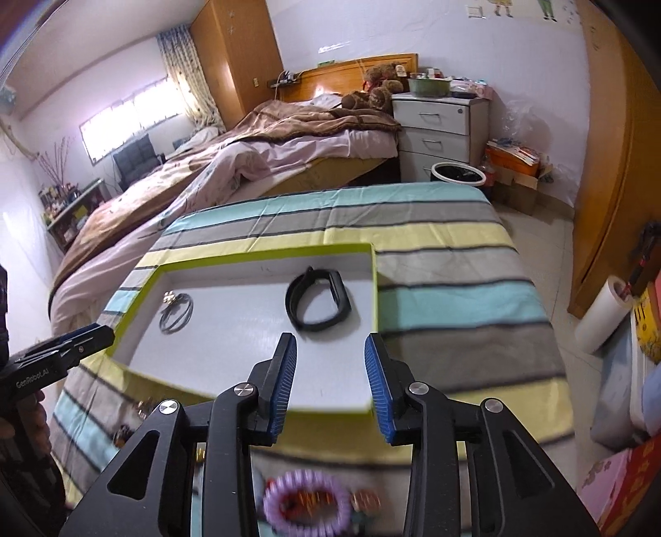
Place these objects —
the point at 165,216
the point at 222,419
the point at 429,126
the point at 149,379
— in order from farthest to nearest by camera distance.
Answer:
the point at 429,126 > the point at 165,216 > the point at 149,379 > the point at 222,419

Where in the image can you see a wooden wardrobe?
(612,165)

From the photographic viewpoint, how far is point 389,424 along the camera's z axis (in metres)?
0.068

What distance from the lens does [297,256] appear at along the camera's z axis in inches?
9.96

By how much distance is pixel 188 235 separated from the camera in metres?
0.407

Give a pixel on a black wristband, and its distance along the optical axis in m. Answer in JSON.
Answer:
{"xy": [318, 304], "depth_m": 0.232}

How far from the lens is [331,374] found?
0.180 metres

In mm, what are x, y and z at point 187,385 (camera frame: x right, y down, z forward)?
(-127, 98, 190)

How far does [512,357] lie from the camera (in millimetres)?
151

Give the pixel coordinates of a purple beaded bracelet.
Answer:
(306, 500)

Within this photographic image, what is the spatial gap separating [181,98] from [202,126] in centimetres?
47.5

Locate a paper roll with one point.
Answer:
[603, 310]

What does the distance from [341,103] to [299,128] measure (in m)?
0.446

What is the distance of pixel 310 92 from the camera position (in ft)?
5.770

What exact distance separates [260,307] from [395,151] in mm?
1190

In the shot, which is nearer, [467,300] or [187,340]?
[467,300]

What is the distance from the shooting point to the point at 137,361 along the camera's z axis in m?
0.217

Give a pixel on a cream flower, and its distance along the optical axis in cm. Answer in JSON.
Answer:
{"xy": [176, 314], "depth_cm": 25.9}

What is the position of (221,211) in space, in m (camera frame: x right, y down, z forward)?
(-0.200, -0.124, 0.436)

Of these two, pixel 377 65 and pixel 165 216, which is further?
pixel 377 65

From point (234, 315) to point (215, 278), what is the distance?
0.238 feet

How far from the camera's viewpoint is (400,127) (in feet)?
3.494
